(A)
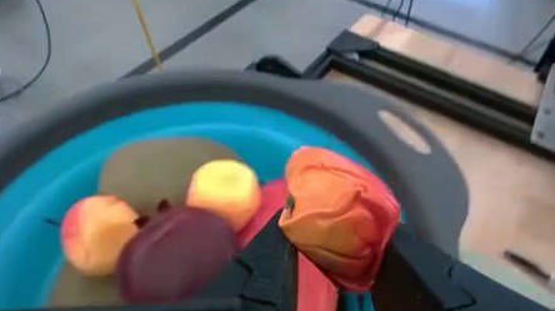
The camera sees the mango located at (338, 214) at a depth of 0.08 m.
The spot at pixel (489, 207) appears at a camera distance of 0.44 m.
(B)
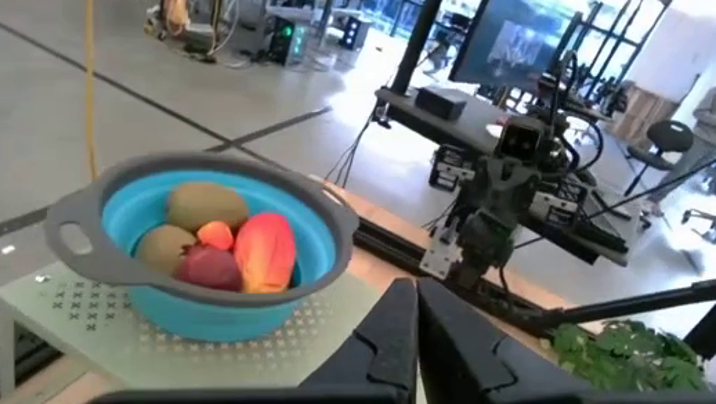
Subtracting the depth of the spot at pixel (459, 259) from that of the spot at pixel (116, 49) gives 2.89 m.
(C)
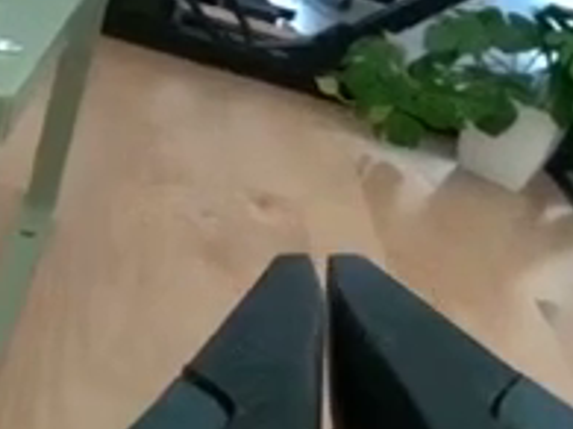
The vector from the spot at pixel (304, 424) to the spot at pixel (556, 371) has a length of 0.46 m.
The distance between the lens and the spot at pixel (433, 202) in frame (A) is 0.16 m.
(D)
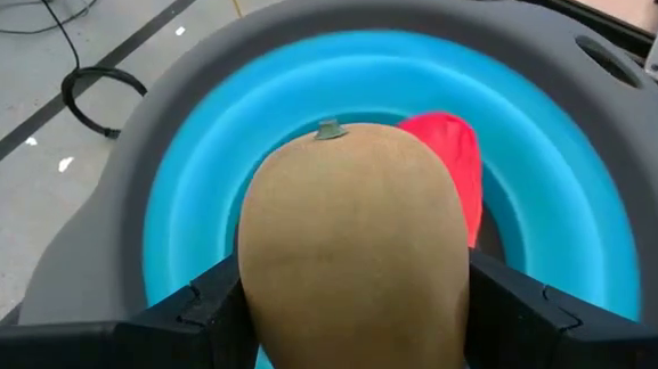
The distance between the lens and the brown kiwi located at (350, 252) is 0.07 m.
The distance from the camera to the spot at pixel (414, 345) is 0.07 m.
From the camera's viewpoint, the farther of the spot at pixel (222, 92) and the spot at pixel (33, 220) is the spot at pixel (33, 220).
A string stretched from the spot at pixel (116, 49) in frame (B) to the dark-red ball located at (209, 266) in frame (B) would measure 4.07 m.
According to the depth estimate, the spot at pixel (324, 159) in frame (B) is 3.21 m from the camera.
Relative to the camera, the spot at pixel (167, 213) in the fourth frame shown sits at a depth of 0.13 m.
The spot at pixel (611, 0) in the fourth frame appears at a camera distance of 0.50 m.
